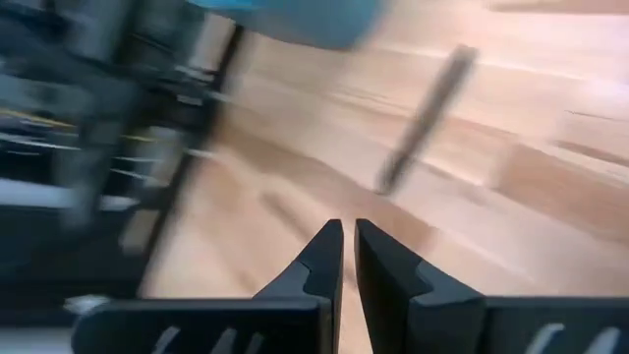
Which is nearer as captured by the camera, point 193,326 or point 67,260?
point 193,326

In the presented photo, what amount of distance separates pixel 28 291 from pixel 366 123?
59.6 centimetres

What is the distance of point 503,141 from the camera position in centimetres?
23.8

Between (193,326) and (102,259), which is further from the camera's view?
(102,259)

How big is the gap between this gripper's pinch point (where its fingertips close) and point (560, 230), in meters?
0.171

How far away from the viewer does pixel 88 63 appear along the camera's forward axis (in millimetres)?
475

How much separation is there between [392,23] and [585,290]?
29.0 centimetres

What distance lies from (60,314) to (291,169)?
493 millimetres

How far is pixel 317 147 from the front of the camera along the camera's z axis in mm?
380

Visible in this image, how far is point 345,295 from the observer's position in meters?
0.306

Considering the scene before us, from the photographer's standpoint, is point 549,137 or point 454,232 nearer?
point 549,137

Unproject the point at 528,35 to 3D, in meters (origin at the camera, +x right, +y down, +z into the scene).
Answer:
(0.160, -0.109, 0.242)

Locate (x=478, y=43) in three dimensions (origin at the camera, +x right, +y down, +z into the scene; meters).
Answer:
(0.134, -0.114, 0.269)

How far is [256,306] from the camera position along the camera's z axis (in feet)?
0.114

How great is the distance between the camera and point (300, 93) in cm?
42.8

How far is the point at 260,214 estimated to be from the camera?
0.428m

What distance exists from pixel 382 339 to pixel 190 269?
1.721 feet

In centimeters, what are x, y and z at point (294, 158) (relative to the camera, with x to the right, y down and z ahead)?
(-3.2, -2.4, 40.6)

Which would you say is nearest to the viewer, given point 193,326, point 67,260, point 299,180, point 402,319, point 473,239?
point 193,326

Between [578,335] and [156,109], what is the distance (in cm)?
57.5

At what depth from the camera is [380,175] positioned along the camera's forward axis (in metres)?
0.308

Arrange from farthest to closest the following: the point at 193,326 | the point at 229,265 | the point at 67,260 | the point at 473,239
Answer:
the point at 67,260, the point at 229,265, the point at 473,239, the point at 193,326

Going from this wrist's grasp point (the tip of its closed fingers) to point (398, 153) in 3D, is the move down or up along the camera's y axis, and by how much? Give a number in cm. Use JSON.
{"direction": "up", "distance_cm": 4.1}

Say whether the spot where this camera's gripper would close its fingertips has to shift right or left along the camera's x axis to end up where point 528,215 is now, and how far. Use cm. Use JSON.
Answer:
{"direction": "right", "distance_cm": 13.2}

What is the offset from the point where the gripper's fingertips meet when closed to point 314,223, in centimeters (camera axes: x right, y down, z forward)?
(-1.7, 3.3, 24.7)

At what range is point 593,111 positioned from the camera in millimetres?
204

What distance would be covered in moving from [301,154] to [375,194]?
5.02 inches
